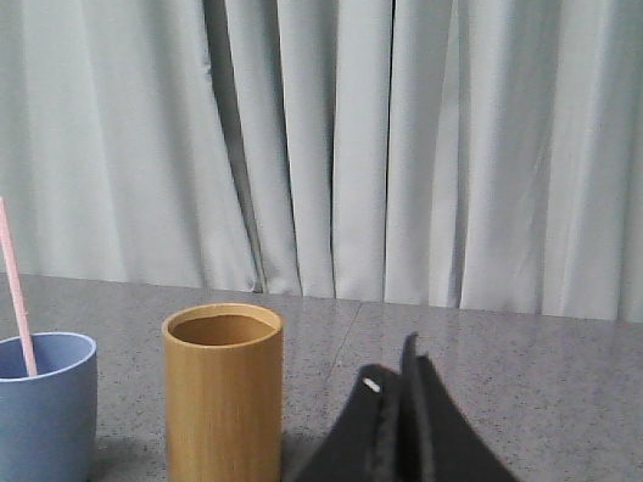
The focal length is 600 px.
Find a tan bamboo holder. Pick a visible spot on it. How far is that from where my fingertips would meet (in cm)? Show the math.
Where the fingertips would meet: at (401, 408), depth ≈ 11.7 cm
Tan bamboo holder: at (223, 392), depth ≈ 39.2 cm
Forward = object depth - fingertip depth = 39.2 - 11.7 = 27.5 cm
Right of the fingertips ≈ -10.9 cm
Down from the fingertips ≈ 6.5 cm
Straight-line distance = √(forward² + right² + down²) = √(27.5² + (-10.9)² + 6.5²) = 30.3 cm
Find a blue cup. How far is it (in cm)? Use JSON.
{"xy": [50, 407], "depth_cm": 39.7}
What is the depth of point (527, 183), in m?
0.807
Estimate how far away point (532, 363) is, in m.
0.681
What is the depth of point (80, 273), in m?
0.905
